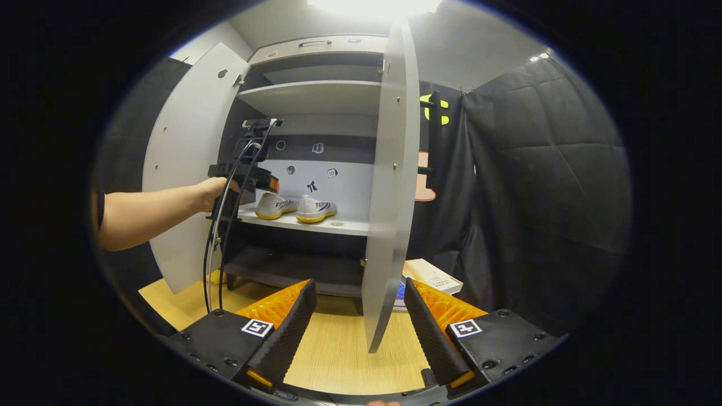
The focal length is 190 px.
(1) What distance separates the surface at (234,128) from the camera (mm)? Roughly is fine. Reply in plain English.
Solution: The camera is 434mm from the surface at (234,128).
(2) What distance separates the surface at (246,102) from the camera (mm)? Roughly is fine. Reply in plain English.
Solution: The camera is 437mm from the surface at (246,102).
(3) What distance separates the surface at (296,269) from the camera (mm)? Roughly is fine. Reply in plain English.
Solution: The camera is 513mm from the surface at (296,269).
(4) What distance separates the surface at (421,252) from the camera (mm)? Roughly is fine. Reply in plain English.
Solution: The camera is 1017mm from the surface at (421,252).
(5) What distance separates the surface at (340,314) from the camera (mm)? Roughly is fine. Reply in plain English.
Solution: The camera is 459mm from the surface at (340,314).
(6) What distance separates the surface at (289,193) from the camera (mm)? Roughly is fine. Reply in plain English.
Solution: The camera is 684mm from the surface at (289,193).
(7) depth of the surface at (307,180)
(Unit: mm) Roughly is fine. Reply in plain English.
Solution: Its depth is about 679mm.
